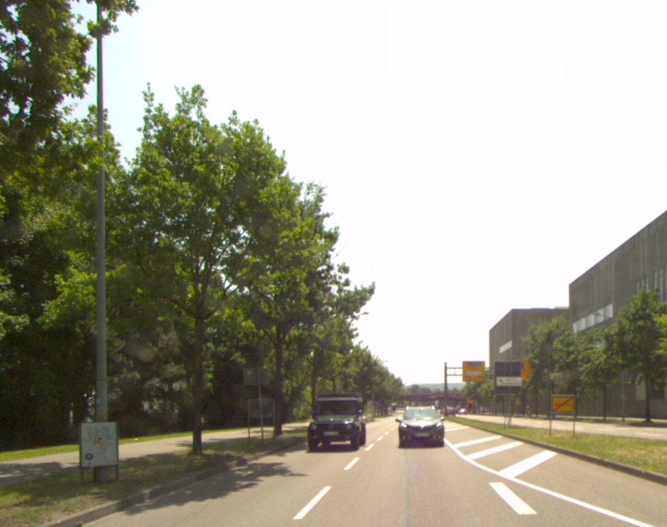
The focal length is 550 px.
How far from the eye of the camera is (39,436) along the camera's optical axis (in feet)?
93.4

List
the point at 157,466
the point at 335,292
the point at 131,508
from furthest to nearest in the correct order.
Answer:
1. the point at 335,292
2. the point at 157,466
3. the point at 131,508

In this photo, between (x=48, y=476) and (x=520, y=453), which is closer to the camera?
(x=48, y=476)

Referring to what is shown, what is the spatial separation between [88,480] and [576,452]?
40.4ft

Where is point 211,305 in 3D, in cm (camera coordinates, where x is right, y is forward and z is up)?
(-326, 1620, -128)

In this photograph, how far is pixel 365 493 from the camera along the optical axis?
32.3 feet

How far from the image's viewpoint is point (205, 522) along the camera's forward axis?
26.3 ft

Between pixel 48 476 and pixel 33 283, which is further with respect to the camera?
pixel 33 283

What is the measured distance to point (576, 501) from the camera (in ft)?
26.2

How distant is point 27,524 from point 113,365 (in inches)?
929

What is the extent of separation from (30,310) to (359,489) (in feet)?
62.5

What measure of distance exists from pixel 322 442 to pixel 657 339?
36531 mm

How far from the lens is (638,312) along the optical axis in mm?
41620

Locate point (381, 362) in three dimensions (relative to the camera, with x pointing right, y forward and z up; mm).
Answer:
(6863, 75762, -13593)

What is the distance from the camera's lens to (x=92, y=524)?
312 inches

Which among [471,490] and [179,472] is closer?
[471,490]

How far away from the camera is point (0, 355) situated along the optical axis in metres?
23.5

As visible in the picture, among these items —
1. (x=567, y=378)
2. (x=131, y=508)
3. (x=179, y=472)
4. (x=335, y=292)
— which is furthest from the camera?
(x=567, y=378)

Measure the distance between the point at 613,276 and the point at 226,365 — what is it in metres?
53.0

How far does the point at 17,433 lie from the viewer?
27.7m

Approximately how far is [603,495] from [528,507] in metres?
1.76

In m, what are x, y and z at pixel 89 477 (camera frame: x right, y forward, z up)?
(-5.43, 12.54, -4.81)

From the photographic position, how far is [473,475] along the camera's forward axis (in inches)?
461
